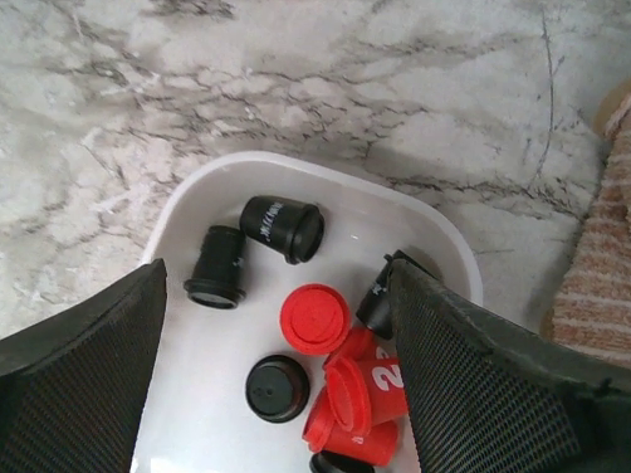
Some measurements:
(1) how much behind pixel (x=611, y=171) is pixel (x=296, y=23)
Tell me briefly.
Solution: Approximately 0.055 metres.
